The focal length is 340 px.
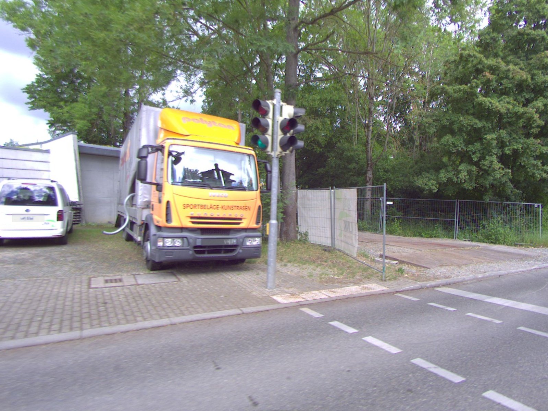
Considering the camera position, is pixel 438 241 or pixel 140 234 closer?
pixel 140 234

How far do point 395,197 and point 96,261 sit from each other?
15774mm

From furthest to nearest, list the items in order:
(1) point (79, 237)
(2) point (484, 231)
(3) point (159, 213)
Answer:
1. (2) point (484, 231)
2. (1) point (79, 237)
3. (3) point (159, 213)

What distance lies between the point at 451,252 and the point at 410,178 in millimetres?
6959

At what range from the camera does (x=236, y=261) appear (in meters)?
8.11

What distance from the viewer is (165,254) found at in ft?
20.8

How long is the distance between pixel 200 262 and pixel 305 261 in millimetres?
2605

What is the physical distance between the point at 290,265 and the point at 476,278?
4383 mm

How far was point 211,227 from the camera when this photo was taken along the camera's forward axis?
6.69 metres

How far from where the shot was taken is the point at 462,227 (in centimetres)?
1674

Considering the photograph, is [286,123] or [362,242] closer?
[286,123]

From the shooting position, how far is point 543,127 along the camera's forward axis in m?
14.2

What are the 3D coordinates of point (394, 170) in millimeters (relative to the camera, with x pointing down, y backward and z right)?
(-1909, -18670, 6719)

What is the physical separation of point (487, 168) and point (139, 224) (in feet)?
42.9

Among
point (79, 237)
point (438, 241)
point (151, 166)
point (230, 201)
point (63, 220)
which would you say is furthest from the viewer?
point (438, 241)

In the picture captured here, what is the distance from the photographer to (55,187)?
980cm

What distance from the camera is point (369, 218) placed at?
63.7 ft

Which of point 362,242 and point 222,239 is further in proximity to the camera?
point 362,242

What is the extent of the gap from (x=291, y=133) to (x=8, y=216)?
8.16 metres

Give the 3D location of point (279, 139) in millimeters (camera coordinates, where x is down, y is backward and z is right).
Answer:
(-1076, -5695, 95)

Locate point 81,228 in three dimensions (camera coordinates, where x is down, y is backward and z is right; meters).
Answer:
(0.87, -13.27, -7.47)

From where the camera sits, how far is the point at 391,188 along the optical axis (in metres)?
19.3

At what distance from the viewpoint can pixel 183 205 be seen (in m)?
6.43
